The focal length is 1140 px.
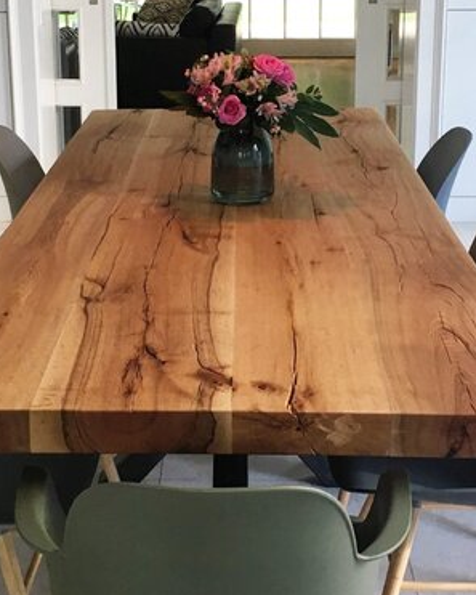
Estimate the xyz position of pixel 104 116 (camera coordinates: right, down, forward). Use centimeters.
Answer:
(-44, -59, 370)

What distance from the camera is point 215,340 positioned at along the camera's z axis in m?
1.84

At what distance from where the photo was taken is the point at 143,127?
138 inches

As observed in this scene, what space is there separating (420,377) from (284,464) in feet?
4.75

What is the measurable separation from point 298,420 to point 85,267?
0.75 m

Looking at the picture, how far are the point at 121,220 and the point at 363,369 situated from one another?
93cm

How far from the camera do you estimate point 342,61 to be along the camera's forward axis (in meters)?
10.7

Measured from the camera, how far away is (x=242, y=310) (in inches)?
77.7

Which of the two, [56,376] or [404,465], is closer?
[56,376]

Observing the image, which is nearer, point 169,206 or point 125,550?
point 125,550

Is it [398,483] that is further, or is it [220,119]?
[220,119]

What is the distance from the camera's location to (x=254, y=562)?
4.61 ft

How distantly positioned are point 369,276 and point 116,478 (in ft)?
2.71

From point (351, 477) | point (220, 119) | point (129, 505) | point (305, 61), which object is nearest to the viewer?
point (129, 505)

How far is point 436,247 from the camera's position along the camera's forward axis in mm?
2351

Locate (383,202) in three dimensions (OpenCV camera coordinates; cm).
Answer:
(34, -22, 268)

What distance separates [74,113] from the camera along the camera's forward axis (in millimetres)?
5389

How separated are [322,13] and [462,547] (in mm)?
8855

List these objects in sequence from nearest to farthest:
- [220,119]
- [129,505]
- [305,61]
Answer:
[129,505], [220,119], [305,61]

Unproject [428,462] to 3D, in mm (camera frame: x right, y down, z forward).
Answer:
(347, 299, 2110)

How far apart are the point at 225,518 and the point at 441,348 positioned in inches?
23.7

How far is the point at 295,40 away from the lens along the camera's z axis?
10.9 metres

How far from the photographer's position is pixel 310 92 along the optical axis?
100 inches
